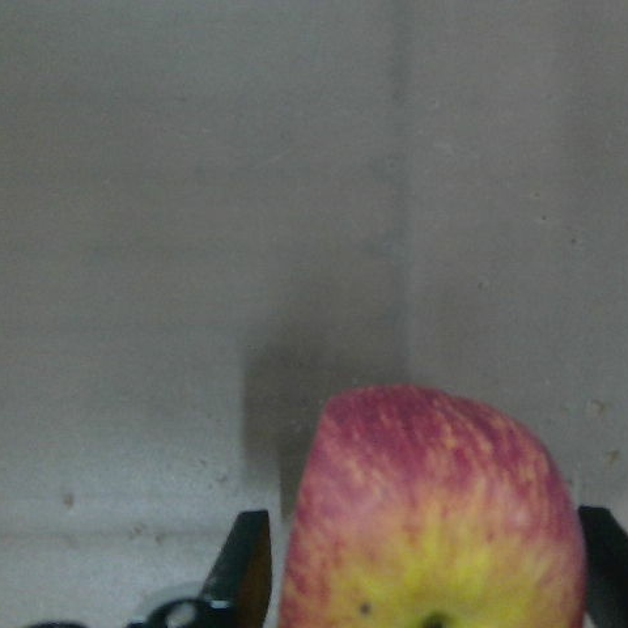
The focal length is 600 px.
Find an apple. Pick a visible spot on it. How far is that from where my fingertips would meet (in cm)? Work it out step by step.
Where the fingertips would meet: at (421, 537), depth ≈ 16.0 cm
Apple: at (438, 522), depth ≈ 9.8 cm
Forward = object depth - fingertip depth = 9.8 - 16.0 = -6.2 cm
Right of the fingertips ≈ -0.1 cm
Down from the fingertips ≈ -2.6 cm
Total distance = sqrt(forward^2 + right^2 + down^2) = sqrt((-6.2)^2 + (-0.1)^2 + (-2.6)^2) = 6.7 cm
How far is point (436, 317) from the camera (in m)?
0.155
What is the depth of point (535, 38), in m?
0.152
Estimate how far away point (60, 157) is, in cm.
15.2
